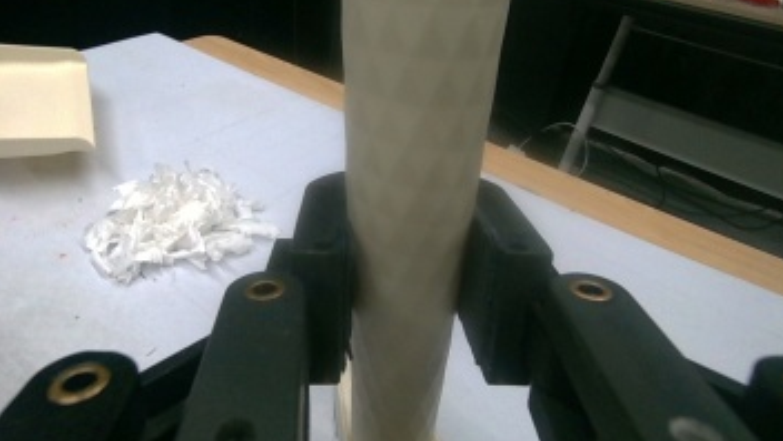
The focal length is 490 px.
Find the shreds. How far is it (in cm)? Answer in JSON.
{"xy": [174, 223], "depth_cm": 33.9}
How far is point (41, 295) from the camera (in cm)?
29.6
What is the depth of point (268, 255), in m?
0.345
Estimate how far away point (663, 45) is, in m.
1.393
